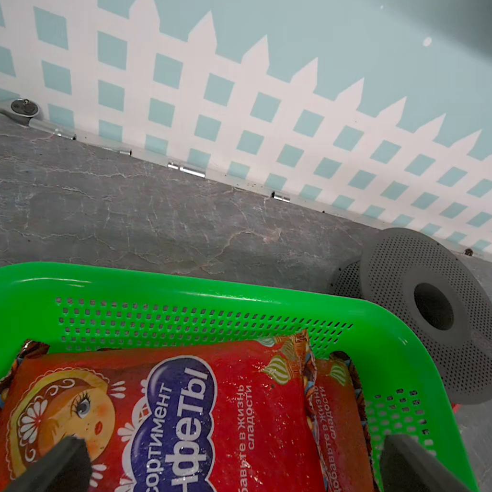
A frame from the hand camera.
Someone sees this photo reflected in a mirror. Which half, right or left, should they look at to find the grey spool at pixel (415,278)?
Left

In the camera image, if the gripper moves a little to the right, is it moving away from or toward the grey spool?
Toward

